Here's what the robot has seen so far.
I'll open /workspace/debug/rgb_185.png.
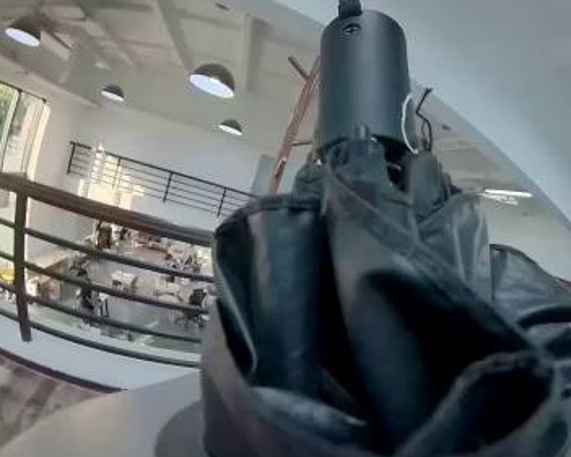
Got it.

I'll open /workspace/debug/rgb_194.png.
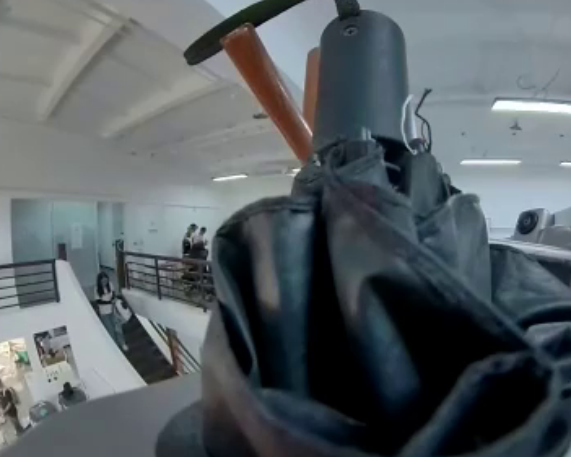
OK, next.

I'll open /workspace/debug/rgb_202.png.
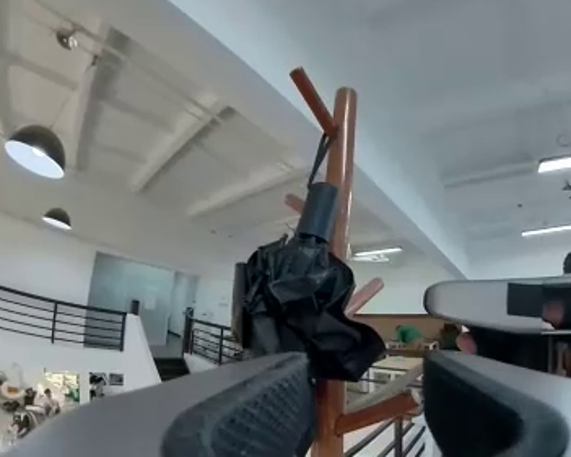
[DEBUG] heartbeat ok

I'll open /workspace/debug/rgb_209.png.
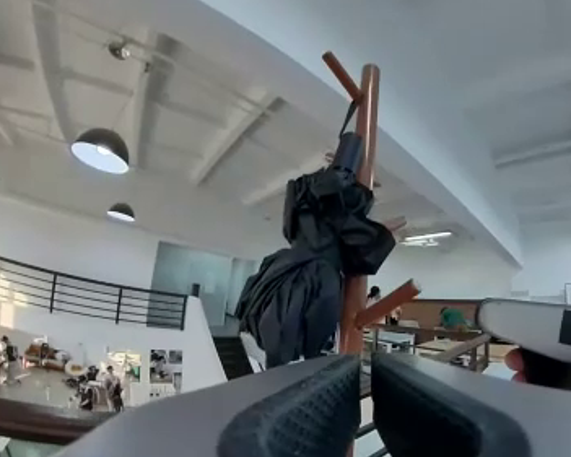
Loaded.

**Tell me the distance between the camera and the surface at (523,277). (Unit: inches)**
about 144.2 in

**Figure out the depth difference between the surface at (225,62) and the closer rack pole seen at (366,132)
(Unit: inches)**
about 25.5 in

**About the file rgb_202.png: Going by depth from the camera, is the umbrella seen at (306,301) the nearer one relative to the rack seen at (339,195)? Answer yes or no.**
yes

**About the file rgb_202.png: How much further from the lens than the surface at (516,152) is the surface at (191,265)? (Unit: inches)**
about 186.8 in

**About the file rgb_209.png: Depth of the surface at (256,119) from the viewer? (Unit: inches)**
about 148.8 in

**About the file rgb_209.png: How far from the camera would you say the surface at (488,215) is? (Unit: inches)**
about 95.8 in

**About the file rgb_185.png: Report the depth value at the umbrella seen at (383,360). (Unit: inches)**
about 2.0 in

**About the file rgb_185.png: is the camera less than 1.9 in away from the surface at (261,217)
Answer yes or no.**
no

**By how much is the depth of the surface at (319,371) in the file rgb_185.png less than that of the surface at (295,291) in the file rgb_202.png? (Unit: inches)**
4.6 in

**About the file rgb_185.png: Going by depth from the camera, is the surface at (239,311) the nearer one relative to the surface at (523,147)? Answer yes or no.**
yes

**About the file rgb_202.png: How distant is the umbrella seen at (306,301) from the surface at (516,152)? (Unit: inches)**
about 151.3 in

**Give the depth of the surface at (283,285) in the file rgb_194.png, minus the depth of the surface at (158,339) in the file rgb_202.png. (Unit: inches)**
-253.9 in

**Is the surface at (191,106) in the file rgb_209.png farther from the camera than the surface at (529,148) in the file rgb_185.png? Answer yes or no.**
yes

